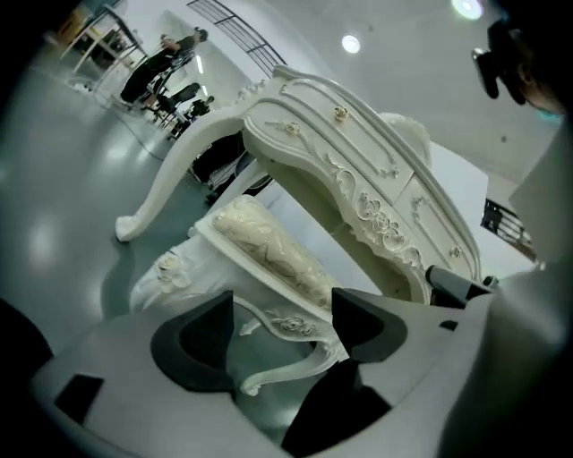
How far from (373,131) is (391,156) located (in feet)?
0.221

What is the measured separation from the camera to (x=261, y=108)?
252mm

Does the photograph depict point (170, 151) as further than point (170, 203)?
No

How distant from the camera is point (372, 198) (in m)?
0.231

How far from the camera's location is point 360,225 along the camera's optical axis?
0.232 meters

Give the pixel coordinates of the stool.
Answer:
(269, 246)

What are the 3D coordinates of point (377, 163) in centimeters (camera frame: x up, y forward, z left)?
(13.0, 23.1, -18.7)

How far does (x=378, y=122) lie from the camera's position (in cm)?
22.4

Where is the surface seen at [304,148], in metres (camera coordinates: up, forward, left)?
(0.150, 0.239, -0.037)

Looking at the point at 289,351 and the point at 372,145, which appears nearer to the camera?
the point at 372,145

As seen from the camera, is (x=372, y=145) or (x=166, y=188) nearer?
(x=372, y=145)

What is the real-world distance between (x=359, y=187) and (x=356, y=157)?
0.062 m

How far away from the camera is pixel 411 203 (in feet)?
0.746

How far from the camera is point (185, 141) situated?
263 mm

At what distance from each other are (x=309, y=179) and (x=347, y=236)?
0.910 feet

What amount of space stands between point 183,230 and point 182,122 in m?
3.344

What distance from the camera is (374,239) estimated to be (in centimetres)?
22.5

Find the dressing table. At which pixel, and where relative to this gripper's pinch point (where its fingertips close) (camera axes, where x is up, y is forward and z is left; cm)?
[358, 152], offset (20.2, 12.3, -13.8)

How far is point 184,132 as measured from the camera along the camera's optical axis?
0.866ft
